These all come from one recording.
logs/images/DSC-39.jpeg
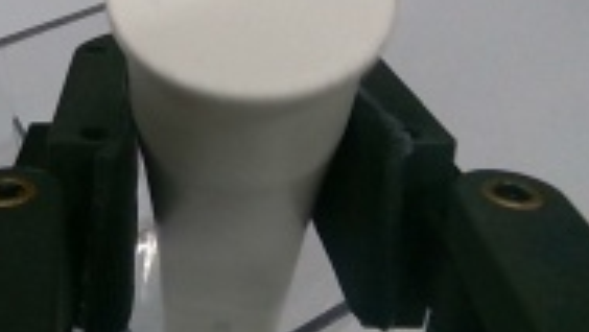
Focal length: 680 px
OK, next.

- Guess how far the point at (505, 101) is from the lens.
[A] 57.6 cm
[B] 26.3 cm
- B
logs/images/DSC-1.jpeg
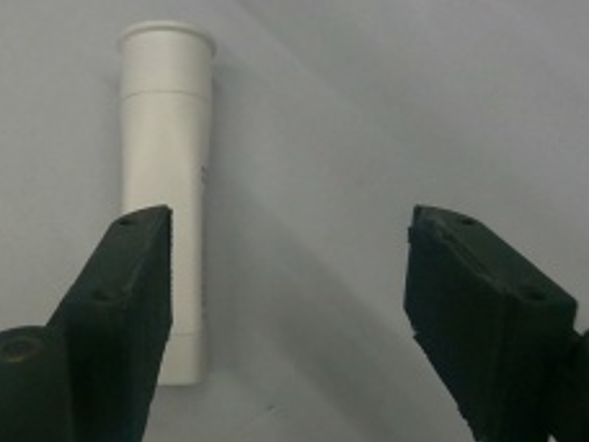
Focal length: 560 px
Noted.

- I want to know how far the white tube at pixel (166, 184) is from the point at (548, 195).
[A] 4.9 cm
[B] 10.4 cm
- B
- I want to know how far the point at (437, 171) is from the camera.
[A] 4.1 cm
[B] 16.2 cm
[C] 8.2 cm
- B
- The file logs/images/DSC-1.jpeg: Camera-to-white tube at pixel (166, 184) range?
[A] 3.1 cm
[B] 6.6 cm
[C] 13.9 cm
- C
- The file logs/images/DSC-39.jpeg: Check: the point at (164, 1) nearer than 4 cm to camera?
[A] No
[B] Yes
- A
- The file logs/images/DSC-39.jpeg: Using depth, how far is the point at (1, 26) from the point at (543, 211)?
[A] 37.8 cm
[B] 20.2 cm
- B
